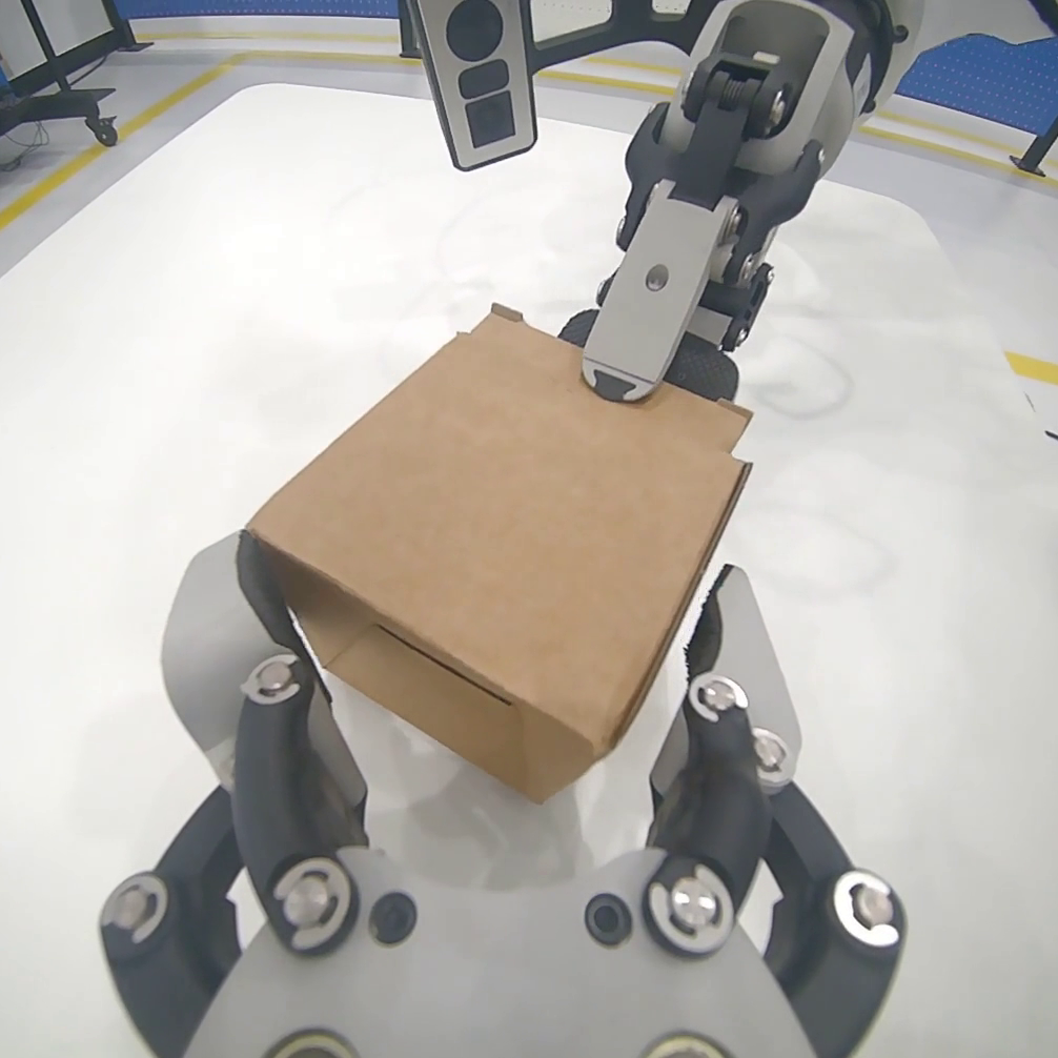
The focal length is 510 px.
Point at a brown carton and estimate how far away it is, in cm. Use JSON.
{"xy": [506, 494], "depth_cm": 10.9}
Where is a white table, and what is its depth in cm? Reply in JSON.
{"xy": [76, 369], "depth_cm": 22.4}
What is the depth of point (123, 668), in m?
0.16
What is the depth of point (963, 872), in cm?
14.5
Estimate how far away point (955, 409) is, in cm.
26.2
